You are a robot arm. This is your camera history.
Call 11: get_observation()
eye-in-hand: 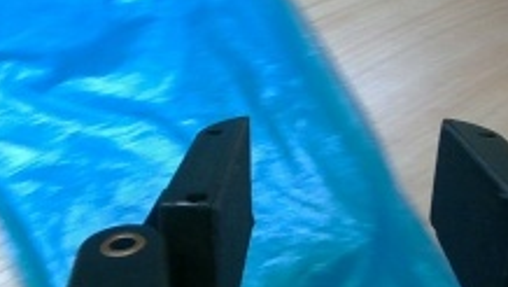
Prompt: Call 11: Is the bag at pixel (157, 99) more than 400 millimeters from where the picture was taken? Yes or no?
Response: no

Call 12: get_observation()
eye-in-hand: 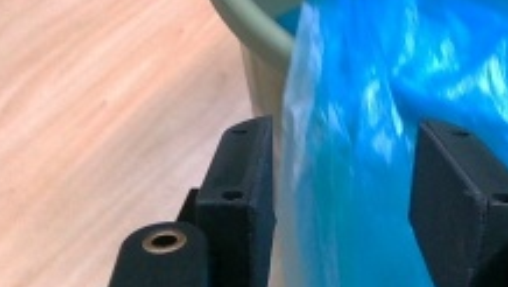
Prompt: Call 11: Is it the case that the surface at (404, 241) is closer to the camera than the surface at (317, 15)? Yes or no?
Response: yes

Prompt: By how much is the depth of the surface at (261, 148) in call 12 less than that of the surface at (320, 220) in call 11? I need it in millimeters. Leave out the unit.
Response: 55

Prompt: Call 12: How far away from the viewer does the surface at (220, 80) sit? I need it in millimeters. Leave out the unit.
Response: 415

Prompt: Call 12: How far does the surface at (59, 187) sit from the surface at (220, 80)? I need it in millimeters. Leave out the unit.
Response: 145

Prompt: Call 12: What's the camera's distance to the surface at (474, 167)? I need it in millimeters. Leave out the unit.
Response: 82

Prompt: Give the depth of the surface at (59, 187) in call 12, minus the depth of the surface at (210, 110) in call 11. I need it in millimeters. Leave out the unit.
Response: 192

